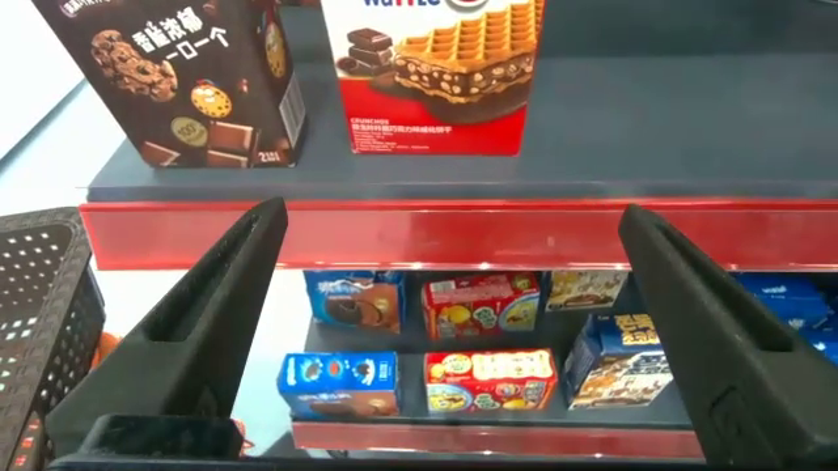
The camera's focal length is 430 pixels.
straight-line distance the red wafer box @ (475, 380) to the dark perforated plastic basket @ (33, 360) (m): 0.364
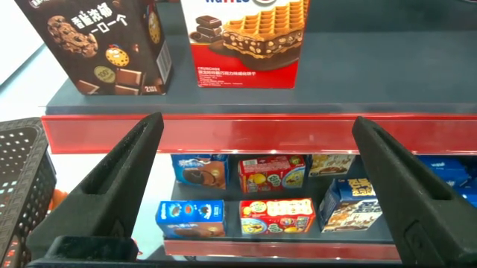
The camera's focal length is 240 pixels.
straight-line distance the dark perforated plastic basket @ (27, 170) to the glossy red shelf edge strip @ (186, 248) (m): 0.344
